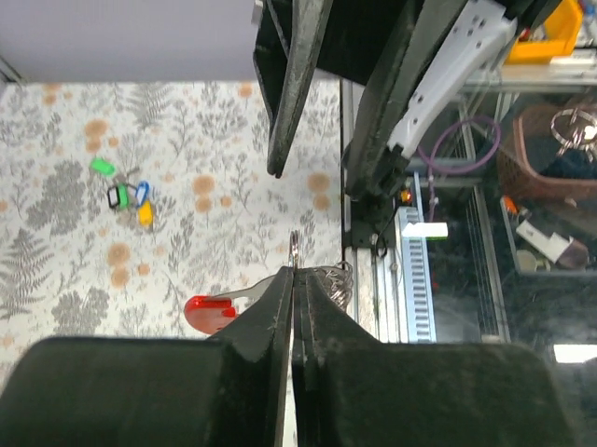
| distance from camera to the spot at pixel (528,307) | 0.533 meters |
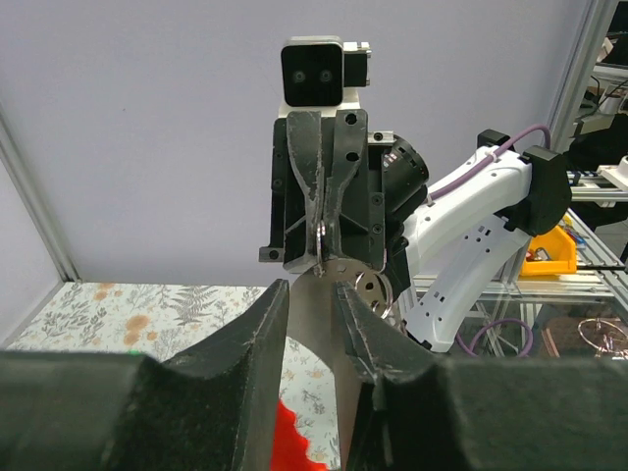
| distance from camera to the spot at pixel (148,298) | 0.830 meters |
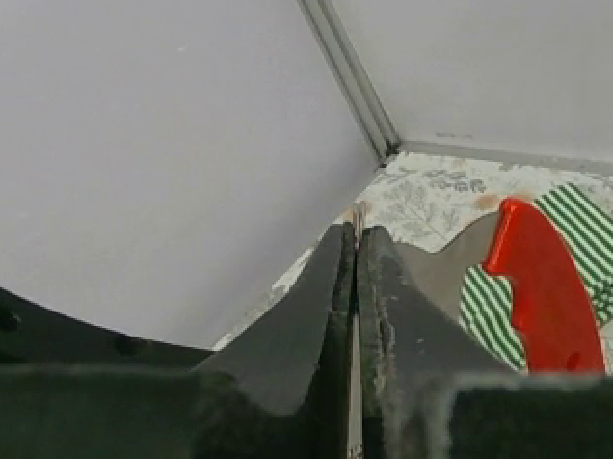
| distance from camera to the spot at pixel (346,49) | 0.991 meters |
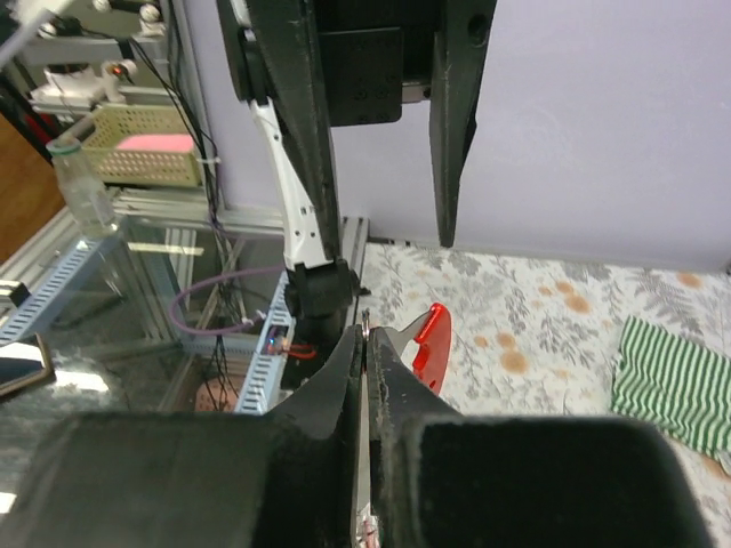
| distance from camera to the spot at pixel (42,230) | 0.805 meters |
